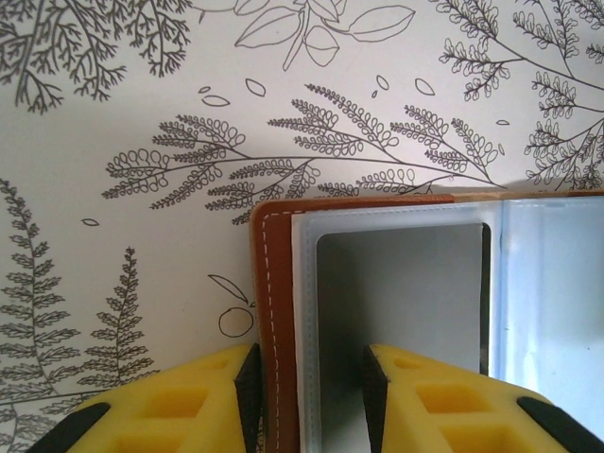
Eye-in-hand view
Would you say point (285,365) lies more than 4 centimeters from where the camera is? yes
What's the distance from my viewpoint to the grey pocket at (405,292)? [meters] 0.096
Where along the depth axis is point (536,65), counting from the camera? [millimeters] 114
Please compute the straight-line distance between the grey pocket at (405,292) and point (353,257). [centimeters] 1.9
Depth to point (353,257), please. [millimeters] 90
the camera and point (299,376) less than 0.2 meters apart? yes
